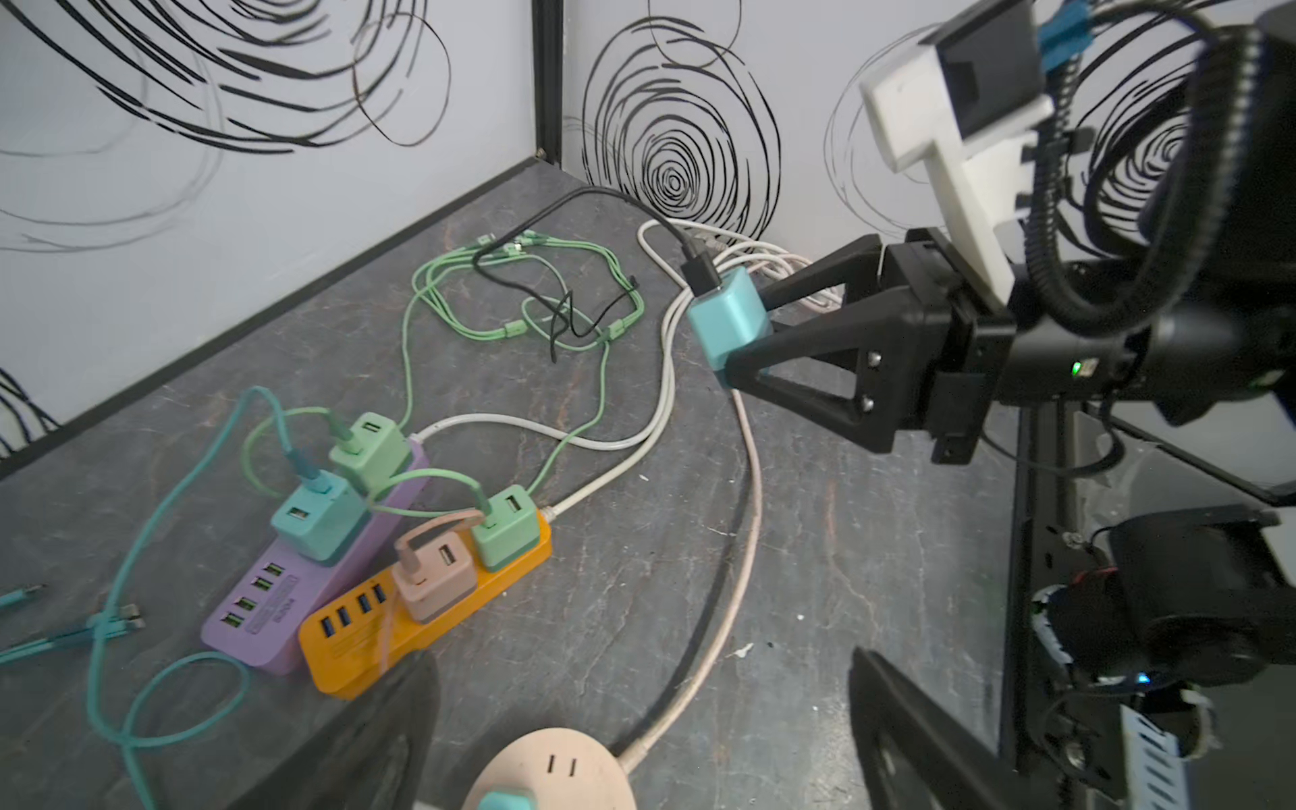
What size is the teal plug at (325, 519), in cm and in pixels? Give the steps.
Physical size ≈ 4.5 cm
Endpoints: (295, 491), (350, 542)
Apparent size = sqrt((350 - 295)^2 + (542 - 491)^2) = 75 px
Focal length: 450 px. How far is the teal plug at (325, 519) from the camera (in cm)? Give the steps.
Distance = focal length * physical size / apparent size = 450 * 4.5 / 75 = 27.0 cm
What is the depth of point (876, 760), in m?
0.082
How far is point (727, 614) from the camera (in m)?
0.329
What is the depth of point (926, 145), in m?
0.157
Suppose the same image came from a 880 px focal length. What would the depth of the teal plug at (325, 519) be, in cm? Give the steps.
Distance = focal length * physical size / apparent size = 880 * 4.5 / 75 = 52.8 cm
